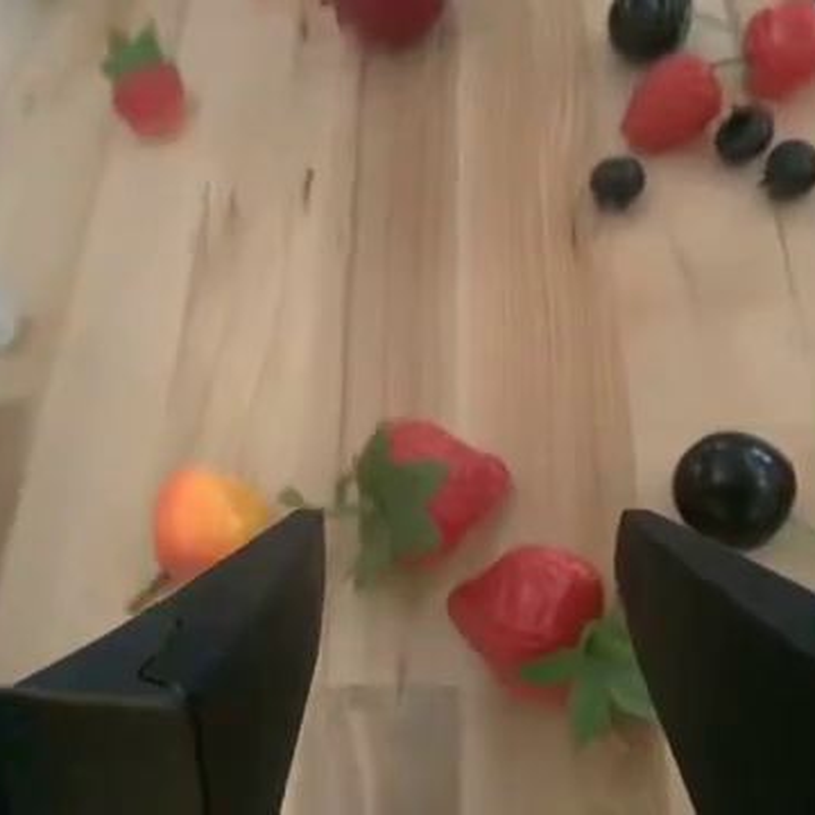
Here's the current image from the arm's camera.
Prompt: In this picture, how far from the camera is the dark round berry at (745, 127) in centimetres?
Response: 19.9 cm

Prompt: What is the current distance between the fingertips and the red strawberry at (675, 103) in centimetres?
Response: 15.2 cm

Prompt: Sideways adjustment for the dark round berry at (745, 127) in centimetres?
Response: Right 7.9 cm

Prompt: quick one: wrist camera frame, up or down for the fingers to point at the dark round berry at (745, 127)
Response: Up

